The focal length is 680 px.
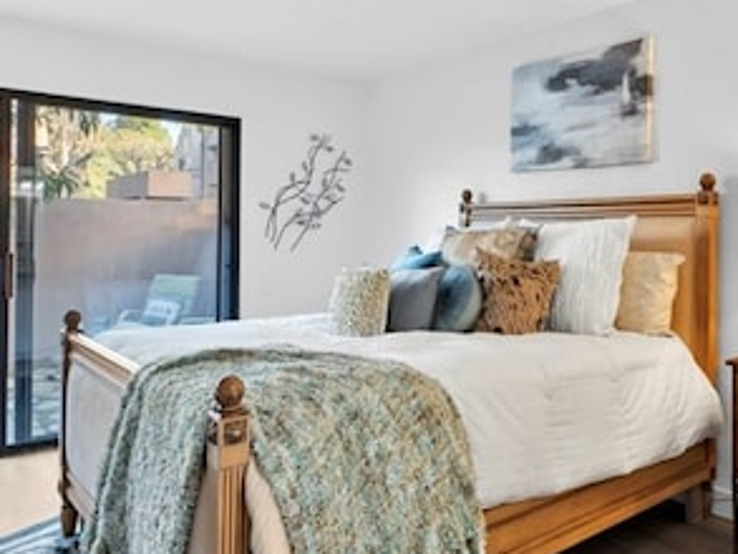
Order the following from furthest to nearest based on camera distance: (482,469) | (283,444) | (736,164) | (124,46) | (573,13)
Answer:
(124,46)
(573,13)
(736,164)
(482,469)
(283,444)

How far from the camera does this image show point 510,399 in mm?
2064

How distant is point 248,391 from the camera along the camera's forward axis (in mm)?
1653

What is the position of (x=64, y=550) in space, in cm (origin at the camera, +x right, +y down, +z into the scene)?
(-111, 101, 276)

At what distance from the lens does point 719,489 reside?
9.42ft

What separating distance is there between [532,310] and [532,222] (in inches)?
30.4

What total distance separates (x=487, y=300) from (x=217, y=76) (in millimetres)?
2644

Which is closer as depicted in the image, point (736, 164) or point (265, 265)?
point (736, 164)

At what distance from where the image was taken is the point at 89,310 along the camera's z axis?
166 inches

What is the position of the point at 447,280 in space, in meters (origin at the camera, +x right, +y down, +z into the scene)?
(0.34, 0.01, 2.81)

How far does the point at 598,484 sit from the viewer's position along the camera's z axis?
93.8 inches

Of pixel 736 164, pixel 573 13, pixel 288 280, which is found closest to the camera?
pixel 736 164

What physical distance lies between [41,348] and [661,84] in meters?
3.57

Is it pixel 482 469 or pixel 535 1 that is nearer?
pixel 482 469

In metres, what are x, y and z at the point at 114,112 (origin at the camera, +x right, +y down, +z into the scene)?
(-1.48, -0.99, 4.21)

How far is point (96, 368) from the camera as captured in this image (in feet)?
8.02

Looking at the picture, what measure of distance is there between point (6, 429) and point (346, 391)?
2.96 m

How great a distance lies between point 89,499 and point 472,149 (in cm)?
277

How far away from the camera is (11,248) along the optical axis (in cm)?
393

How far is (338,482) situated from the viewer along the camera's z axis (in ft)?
5.32

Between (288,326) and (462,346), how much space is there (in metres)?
0.92

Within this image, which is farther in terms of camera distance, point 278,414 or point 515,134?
point 515,134

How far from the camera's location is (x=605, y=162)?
331 cm
